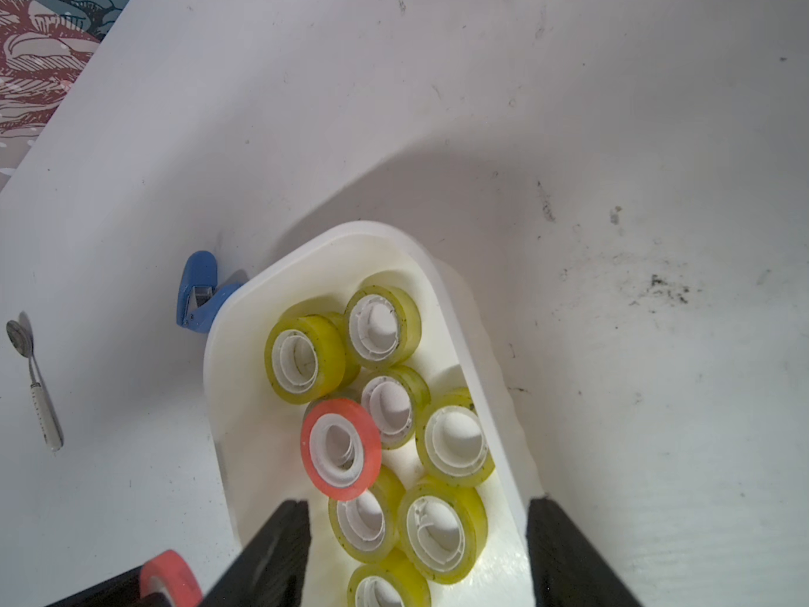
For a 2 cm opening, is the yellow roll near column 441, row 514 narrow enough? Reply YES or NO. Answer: NO
